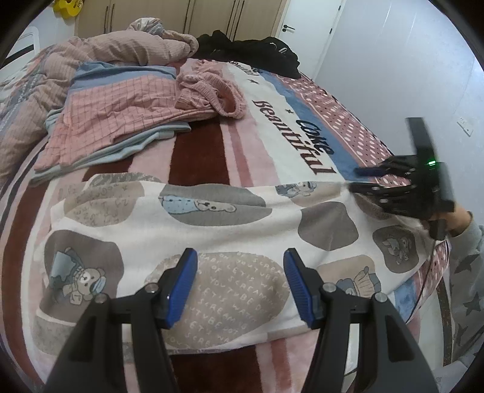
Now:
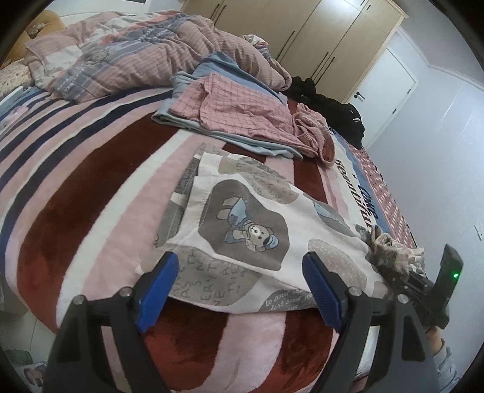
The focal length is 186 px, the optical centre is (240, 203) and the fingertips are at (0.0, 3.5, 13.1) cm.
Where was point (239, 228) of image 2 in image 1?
[69, 281]
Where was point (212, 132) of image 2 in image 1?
[74, 166]
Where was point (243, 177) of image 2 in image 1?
[68, 218]
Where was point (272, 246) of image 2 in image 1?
[98, 291]
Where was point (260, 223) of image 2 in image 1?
[91, 266]
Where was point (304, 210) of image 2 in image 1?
[149, 218]
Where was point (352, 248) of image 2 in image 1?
[258, 237]
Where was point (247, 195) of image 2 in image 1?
[69, 241]
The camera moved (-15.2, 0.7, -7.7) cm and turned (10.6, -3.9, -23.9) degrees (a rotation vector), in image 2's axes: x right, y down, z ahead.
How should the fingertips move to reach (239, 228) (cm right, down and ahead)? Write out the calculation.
In image 1: (69, 281)
Lens distortion: too large to triangulate
Depth ≈ 16.9 cm
Right of the camera = (x − centre x) × depth ÷ focal length = (239 − 240) × 16.9 ÷ 186 = -0.1 cm
Down from the camera = (y − centre y) × depth ÷ focal length = (228 − 203) × 16.9 ÷ 186 = 2.3 cm
From the fingertips = (right, down, depth) − fingertips = (-0.1, 2.3, 16.9) − (0.0, 3.5, 13.1) = (-0.1, -1.2, 3.8) cm
Would closing now pinch that exact spot? no
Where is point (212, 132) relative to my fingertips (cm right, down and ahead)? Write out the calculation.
In image 1: (74, 166)
Lens distortion: too large to triangulate
Depth ≈ 29.4 cm
Right of the camera ≈ -4.7 cm
Down from the camera ≈ -11.9 cm
From the fingertips = (right, down, depth) − fingertips = (-4.7, -11.9, 29.4) − (0.0, 3.5, 13.1) = (-4.7, -15.4, 16.3) cm
Would closing now pinch that exact spot? no
